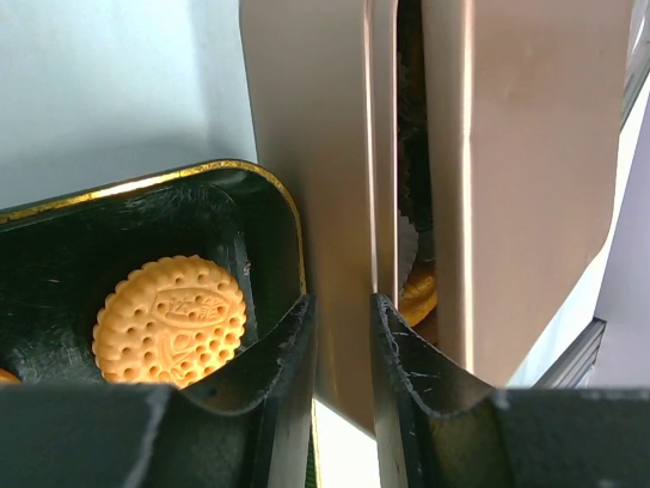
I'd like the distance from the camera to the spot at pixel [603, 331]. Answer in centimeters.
73.3 cm
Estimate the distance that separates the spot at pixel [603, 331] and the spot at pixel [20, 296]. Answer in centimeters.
82.0 cm
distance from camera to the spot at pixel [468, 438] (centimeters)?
4.5 cm
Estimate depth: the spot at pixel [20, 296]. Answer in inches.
4.9 in
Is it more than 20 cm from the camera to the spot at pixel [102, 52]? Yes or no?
no
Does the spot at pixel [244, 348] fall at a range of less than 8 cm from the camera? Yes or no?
no
